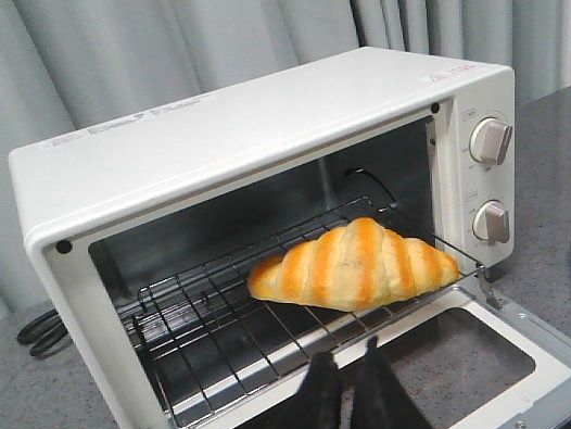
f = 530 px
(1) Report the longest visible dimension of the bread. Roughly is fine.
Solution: around 140 millimeters
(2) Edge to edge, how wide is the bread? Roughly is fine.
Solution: around 63 millimeters
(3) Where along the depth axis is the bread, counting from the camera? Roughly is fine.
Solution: around 371 millimeters
